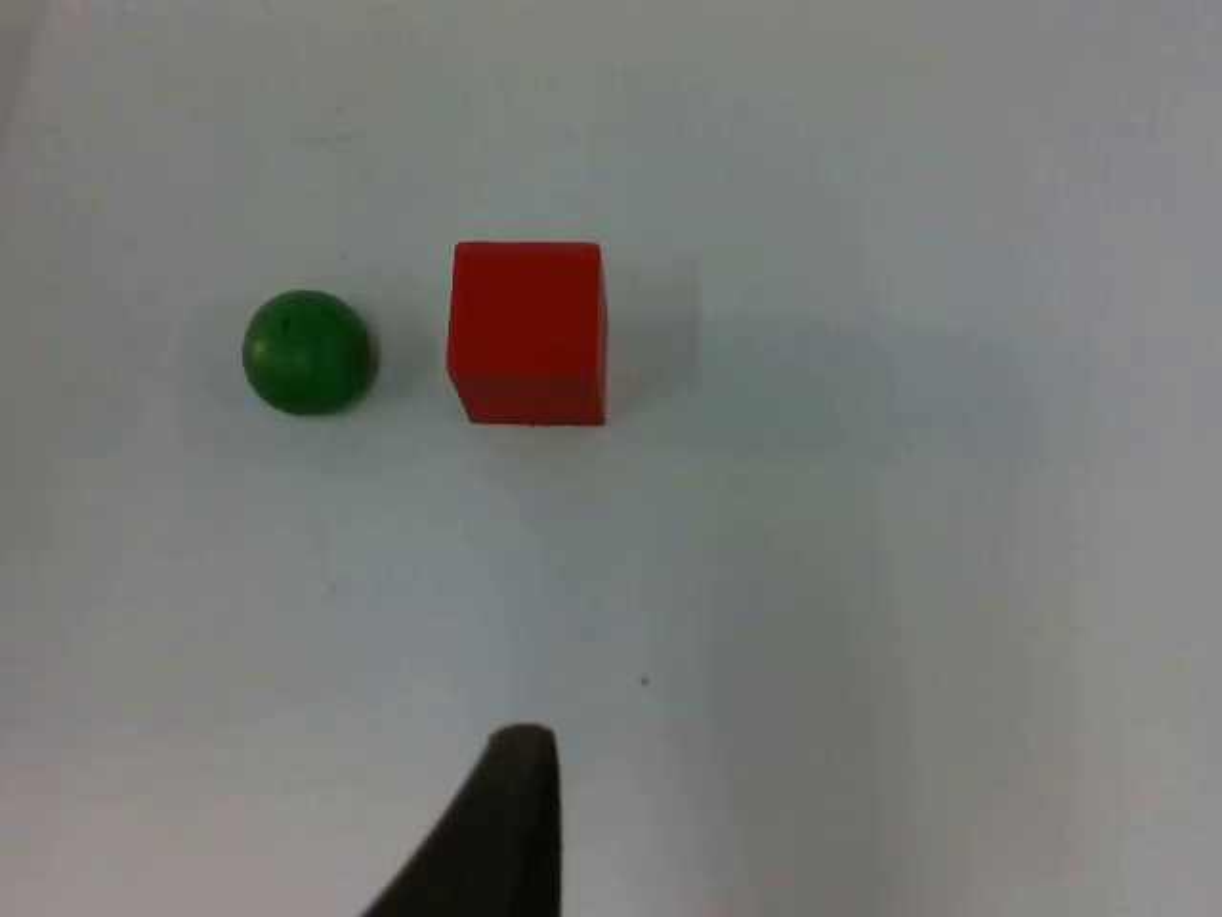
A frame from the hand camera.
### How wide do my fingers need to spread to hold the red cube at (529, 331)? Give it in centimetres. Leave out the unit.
5.0

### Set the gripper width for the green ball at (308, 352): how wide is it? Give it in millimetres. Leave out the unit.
44

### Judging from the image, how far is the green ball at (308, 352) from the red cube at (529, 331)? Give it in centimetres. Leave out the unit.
7.8

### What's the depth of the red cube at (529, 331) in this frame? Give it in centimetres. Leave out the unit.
36.8

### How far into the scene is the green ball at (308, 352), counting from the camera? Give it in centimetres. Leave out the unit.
38.8

